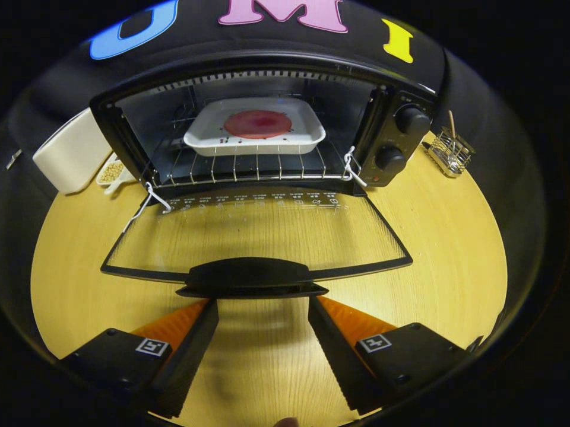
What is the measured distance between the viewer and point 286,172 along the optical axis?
0.725 ft

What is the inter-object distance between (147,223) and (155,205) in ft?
0.11

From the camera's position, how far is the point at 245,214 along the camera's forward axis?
0.24 metres

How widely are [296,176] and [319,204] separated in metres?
0.06

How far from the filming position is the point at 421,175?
322mm

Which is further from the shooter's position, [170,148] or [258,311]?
[170,148]

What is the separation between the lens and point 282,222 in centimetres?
23.9

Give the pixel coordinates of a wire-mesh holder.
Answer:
(450, 152)

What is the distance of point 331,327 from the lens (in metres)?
0.10

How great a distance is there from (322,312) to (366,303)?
0.364ft

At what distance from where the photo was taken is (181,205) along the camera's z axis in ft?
0.79

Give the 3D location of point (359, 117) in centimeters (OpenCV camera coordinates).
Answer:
(8.3, -11.8, 17.4)

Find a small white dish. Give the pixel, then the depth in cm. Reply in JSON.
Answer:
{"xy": [111, 171], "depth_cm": 25.4}

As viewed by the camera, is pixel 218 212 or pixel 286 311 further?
pixel 218 212

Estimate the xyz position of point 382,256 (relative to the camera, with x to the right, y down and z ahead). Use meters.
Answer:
(0.126, 0.061, 0.224)

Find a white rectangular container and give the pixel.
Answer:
[72,155]

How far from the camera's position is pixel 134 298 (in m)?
0.17

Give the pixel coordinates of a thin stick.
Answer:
[452, 123]

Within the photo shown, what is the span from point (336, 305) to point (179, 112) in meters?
0.37

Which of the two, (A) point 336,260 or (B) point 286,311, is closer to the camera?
(B) point 286,311

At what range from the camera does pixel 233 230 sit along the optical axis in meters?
0.23
